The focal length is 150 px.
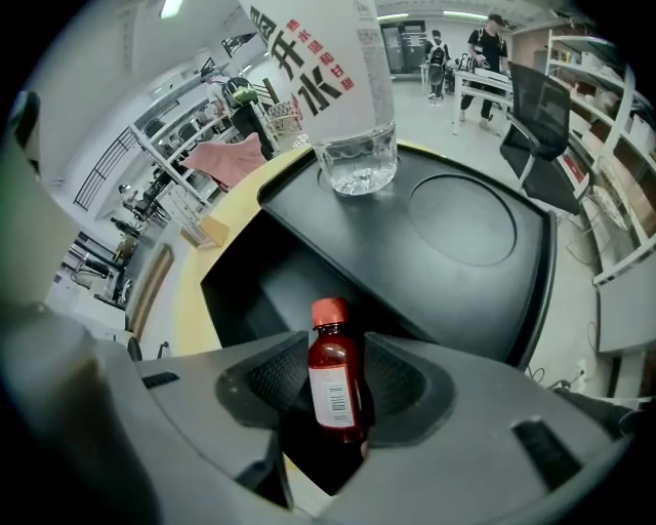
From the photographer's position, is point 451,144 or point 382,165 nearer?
point 382,165

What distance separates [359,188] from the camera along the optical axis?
11.2cm

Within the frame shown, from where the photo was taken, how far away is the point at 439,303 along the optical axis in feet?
0.229

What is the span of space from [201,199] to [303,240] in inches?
118.44

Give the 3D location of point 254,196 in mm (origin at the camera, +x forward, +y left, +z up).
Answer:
(310, 171, 137)

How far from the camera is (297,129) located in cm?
261.6

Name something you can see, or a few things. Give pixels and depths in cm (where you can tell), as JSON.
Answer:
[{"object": "small red bottle", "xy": [333, 386], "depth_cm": 8.7}, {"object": "black box", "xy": [462, 237]}]

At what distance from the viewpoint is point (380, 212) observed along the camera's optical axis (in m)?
0.104

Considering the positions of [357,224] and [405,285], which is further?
[357,224]

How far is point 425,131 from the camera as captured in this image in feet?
4.824

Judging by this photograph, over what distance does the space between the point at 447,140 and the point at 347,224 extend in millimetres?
2237

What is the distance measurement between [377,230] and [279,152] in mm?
2999

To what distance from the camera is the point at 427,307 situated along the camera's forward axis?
7.1 cm

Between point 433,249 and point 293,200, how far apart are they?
0.404ft

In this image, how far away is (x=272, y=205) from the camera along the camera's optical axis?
148 millimetres

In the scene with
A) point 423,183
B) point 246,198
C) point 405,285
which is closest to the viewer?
point 405,285

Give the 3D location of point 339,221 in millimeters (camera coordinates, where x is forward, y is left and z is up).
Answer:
(112, -6, 26)

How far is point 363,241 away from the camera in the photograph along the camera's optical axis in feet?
0.324
